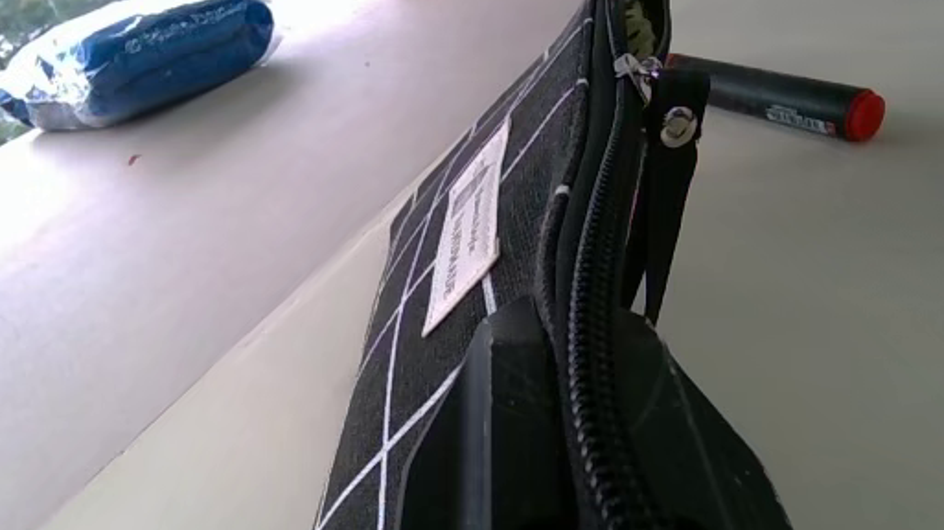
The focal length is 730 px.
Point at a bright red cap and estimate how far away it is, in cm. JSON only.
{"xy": [867, 113], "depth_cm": 24.1}
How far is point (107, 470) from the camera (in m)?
0.214
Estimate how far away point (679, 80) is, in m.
0.122
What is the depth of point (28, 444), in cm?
23.3
